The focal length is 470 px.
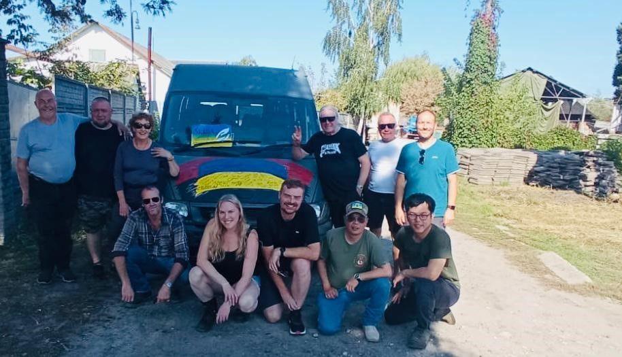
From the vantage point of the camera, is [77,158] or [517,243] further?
[517,243]

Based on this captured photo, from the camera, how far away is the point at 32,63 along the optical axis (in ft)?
69.4

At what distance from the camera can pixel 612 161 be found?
40.8ft

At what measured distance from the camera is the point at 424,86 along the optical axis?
37.3 meters

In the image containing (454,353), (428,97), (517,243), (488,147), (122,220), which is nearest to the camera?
(454,353)

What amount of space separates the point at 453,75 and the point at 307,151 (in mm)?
20273

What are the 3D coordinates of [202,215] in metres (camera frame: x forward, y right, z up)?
(4.38, -1.01, -0.35)

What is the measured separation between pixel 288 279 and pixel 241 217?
1104mm

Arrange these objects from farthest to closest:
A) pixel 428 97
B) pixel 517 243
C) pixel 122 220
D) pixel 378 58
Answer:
pixel 428 97
pixel 378 58
pixel 517 243
pixel 122 220

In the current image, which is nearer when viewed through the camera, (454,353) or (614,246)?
(454,353)

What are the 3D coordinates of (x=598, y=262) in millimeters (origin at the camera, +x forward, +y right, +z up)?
(6469, 3945, -1149)

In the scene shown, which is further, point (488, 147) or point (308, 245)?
point (488, 147)

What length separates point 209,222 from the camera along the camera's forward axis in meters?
3.93

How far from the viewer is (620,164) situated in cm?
1305

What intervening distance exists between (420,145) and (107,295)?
328 centimetres

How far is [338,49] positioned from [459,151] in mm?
17322

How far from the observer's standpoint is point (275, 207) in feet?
13.4

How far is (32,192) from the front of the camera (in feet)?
14.9

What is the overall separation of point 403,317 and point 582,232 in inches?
222

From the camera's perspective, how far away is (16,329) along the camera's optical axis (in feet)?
12.2

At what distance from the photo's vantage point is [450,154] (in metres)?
4.38

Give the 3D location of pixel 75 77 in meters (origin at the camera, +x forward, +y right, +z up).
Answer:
(14.57, -7.27, 3.11)

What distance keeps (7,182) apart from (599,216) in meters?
10.3
